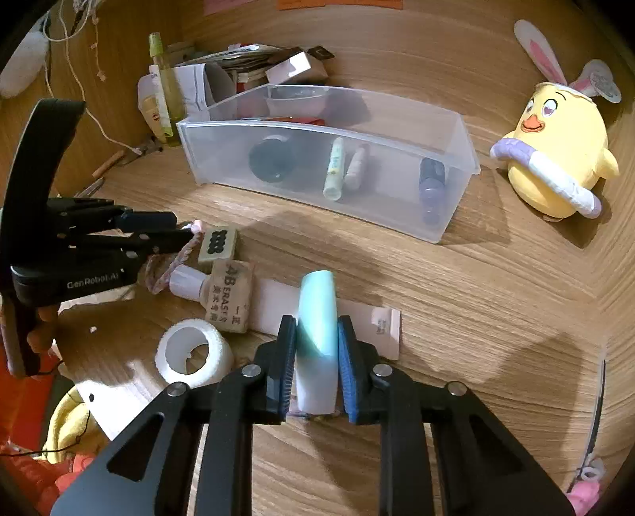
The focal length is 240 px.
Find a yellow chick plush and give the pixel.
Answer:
(556, 159)

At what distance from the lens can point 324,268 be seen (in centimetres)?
16.7

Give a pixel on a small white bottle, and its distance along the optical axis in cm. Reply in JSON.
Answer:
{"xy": [187, 280], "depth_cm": 13.8}

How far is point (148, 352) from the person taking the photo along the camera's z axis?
0.126 meters

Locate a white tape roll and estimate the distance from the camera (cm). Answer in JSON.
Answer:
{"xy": [195, 353], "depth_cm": 12.8}

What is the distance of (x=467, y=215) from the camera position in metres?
0.201

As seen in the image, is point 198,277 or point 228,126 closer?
point 198,277

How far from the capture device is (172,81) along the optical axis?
0.849 feet

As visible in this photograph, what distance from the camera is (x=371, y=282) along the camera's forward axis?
0.520ft

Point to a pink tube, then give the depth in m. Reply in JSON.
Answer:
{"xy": [373, 322], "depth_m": 0.137}

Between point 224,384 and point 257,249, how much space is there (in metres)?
0.124

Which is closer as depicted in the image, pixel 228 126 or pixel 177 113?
pixel 228 126

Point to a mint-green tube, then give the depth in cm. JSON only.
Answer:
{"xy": [318, 318], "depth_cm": 11.0}

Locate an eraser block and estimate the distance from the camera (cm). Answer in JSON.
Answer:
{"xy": [232, 296], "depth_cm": 13.0}

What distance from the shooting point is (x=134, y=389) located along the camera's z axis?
10.9 cm

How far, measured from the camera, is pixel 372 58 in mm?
271

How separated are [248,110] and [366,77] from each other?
0.654 feet

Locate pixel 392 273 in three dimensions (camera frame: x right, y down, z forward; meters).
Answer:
(0.054, 0.007, 0.162)

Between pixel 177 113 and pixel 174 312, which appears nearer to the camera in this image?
pixel 174 312

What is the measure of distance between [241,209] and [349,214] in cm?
9.6

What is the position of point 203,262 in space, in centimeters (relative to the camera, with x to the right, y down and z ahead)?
(-7.4, -0.1, 15.4)

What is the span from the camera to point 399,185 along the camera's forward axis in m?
0.154

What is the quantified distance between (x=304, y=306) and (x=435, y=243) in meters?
0.124
